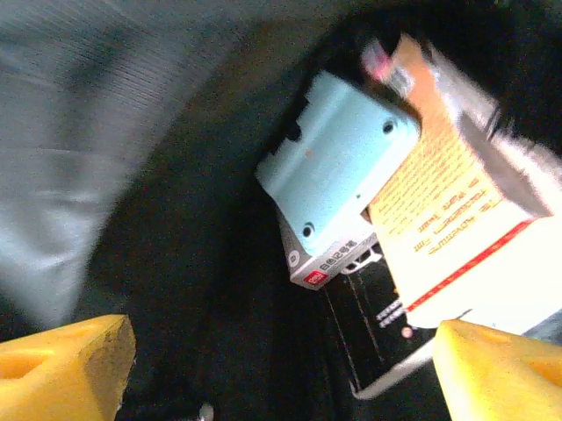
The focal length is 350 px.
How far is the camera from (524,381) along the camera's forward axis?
6.2cm

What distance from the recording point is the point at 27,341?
7.5cm

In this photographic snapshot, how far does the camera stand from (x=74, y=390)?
0.069m

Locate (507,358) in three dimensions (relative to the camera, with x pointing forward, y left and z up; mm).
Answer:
(69, -46, -30)

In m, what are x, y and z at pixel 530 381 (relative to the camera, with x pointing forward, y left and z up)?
(0.062, -0.046, -0.031)

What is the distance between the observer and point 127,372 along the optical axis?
0.305ft

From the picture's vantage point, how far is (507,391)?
0.213 feet

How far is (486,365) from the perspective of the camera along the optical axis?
2.81 inches

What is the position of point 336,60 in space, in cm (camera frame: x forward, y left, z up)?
(23.6, -4.0, 10.3)

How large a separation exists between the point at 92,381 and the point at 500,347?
8.9 cm

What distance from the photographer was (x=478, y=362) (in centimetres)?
7.4

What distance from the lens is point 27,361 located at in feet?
0.236

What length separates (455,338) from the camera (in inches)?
3.27
